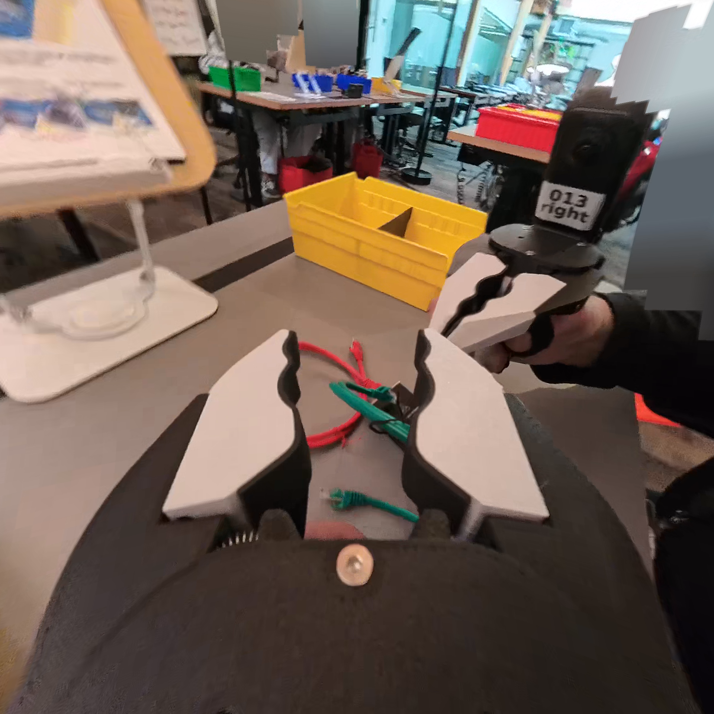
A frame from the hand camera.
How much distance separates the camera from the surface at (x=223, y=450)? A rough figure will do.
7 centimetres

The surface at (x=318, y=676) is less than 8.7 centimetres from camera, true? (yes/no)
yes

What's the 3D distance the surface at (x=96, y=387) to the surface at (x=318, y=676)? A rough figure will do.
38 centimetres

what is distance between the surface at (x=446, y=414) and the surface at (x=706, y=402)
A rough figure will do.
39 centimetres

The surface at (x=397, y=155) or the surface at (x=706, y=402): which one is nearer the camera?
the surface at (x=706, y=402)

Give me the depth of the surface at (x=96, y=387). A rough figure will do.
31 centimetres

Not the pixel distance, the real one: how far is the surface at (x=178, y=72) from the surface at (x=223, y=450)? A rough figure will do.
644 centimetres

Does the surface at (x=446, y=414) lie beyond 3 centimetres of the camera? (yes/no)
yes

